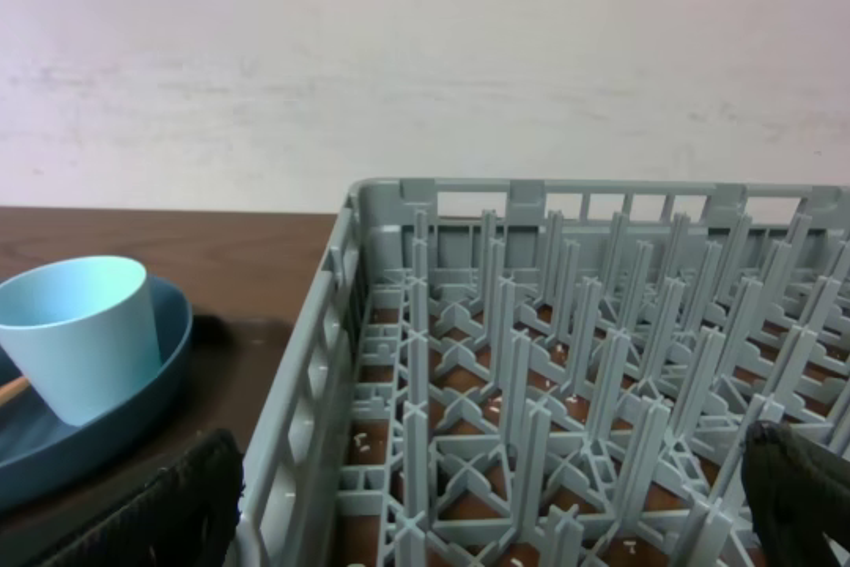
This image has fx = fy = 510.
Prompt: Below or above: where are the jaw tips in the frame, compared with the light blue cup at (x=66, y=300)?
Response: below

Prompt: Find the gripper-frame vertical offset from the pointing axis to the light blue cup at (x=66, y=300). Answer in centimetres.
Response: down 6.6 centimeters

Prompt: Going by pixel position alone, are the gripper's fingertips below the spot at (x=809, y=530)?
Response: no

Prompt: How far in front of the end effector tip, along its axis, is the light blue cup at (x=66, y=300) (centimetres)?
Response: ~19.9 centimeters

